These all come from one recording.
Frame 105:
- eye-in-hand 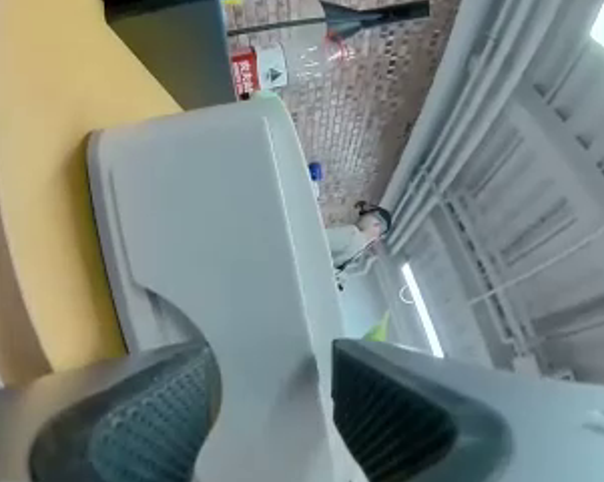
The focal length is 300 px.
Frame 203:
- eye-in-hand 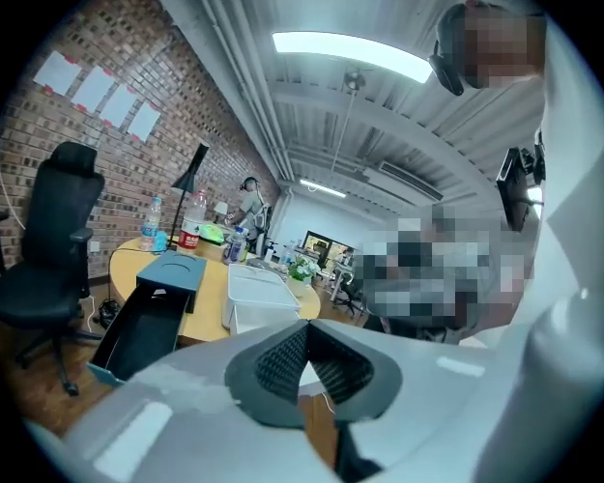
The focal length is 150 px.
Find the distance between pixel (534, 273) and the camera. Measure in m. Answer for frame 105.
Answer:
2.14
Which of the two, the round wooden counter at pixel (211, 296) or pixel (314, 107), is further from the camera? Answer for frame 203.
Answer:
pixel (314, 107)
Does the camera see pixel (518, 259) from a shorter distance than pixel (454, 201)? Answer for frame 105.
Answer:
yes
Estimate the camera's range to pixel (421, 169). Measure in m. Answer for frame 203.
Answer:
2.05
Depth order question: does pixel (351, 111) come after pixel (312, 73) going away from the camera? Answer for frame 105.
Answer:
yes
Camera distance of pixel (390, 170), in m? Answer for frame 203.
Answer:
2.20
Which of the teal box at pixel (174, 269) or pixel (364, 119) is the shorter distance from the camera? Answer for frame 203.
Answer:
teal box at pixel (174, 269)
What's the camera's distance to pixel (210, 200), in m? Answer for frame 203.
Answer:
1.97
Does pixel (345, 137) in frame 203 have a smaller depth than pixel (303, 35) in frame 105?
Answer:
no
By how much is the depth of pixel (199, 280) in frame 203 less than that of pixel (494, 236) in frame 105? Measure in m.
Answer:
2.20
